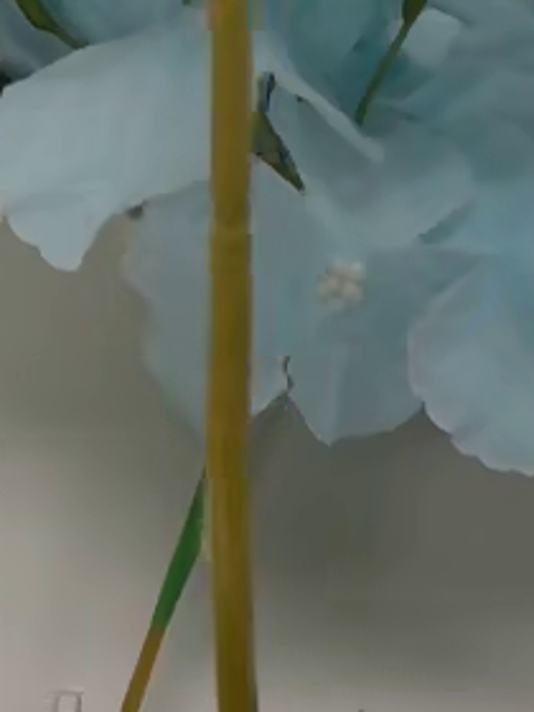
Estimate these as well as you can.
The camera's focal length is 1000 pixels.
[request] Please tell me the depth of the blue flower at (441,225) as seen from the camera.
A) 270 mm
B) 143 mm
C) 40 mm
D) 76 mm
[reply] B)
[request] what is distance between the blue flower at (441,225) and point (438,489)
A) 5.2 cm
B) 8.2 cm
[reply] B)
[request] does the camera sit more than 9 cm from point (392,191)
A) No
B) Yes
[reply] B)
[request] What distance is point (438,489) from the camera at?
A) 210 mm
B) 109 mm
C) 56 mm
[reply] A)
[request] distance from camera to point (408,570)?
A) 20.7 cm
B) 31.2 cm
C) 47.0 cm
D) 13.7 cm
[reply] A)
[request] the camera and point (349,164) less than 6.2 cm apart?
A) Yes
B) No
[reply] B)
